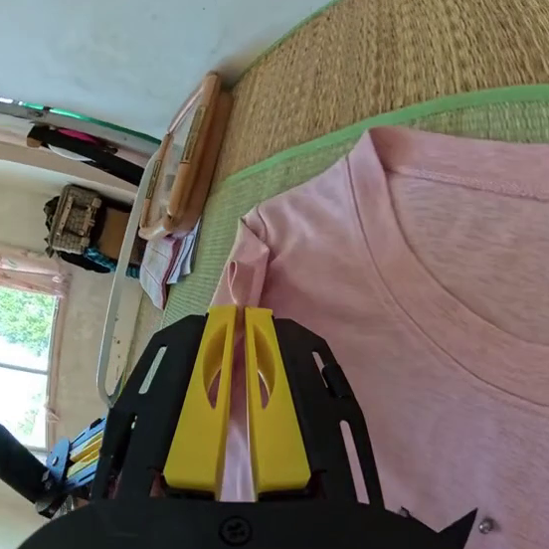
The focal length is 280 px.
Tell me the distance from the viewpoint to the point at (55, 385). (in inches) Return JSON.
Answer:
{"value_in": 76.1}
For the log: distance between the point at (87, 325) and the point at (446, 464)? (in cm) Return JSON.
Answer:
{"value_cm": 263.1}
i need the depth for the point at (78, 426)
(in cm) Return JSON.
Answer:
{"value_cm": 202.6}
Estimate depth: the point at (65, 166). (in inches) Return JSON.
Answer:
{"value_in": 47.1}
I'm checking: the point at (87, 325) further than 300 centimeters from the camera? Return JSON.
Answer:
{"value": false}
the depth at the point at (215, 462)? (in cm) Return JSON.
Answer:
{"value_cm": 5.5}
